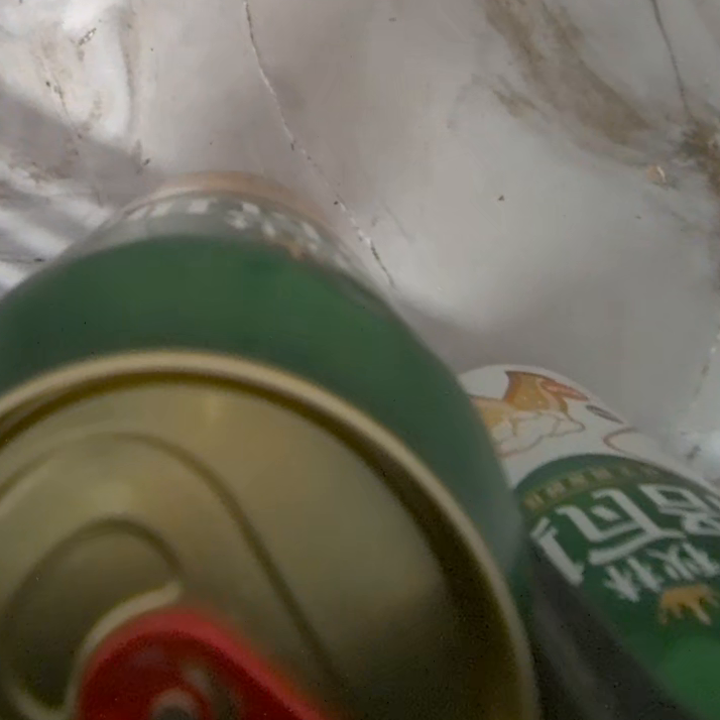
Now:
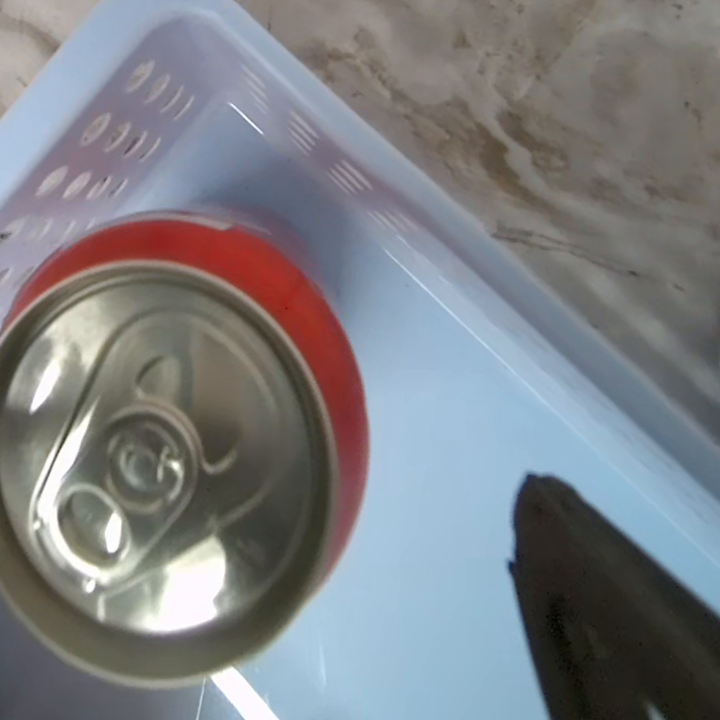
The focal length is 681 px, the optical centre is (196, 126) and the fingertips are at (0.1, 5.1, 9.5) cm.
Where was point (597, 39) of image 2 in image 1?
out of view
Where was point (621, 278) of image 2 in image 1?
[29, 268]
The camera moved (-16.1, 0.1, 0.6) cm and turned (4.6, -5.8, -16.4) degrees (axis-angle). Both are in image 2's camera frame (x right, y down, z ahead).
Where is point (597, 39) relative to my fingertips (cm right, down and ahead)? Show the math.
Same point in image 1: out of view, so can't triangulate
Depth ≈ 20.0 cm
Right of the camera ≈ 11.8 cm
Down from the camera ≈ -2.4 cm
From the fingertips = (right, down, depth) - fingertips = (11.8, -2.4, 20.0) - (0.1, 5.1, 9.5) = (11.7, -7.5, 10.5) cm
If I closed now, would that point be between the fingertips? no
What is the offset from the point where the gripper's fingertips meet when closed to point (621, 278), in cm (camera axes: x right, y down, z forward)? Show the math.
Same point in image 1: (29, 268)
Lens distortion: small
With the camera's turn undone = (29, 268) rotated by (-4.6, 5.8, 16.4) degrees = (57, 278)
Parallax in x = 57 - 621 = -564 px
Pixels from centre = 57 - 196 = -139 px
Depth = (focal length × move right - pixels from centre × move ahead) / parallax = (681 × (-16.1) - (-139) × 0.6) / (-564) = (-10964.1 - (-83.4)) / (-564) = -10880.7 / (-564) = 19.3 cm
Right of the camera ≈ 12.1 cm
Down from the camera ≈ 4.0 cm
From the fingertips = (right, down, depth) - fingertips = (12.1, 4.0, 19.3) - (0.1, 5.1, 9.5) = (12.0, -1.1, 9.8) cm
If I closed now, would that point be between the fingertips? no
